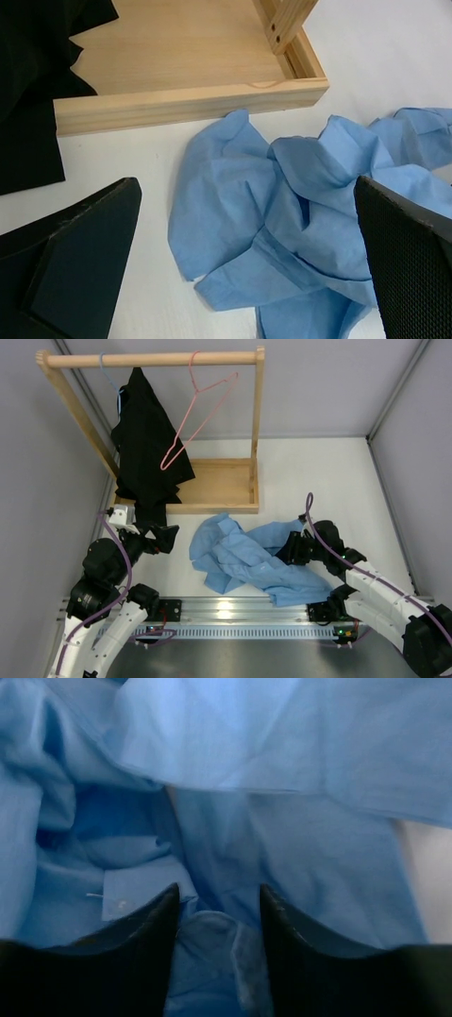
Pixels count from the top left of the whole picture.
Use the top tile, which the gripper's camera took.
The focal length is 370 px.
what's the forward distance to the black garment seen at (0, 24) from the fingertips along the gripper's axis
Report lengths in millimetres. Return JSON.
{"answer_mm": 130}

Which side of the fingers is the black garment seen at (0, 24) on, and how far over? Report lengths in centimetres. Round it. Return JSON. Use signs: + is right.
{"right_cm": -16}

